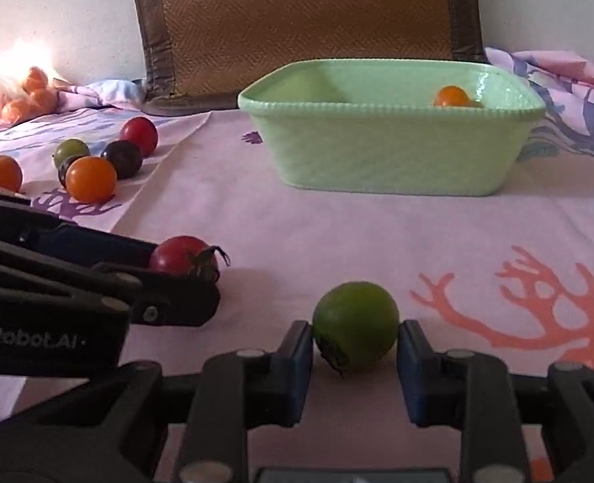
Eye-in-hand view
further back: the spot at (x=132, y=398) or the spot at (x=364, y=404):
the spot at (x=364, y=404)
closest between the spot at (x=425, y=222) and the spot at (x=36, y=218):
the spot at (x=36, y=218)
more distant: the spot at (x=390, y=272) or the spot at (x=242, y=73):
the spot at (x=242, y=73)
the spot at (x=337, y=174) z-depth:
26.7 centimetres
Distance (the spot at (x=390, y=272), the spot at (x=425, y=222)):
4.7 centimetres
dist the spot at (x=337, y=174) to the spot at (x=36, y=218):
15.8 centimetres
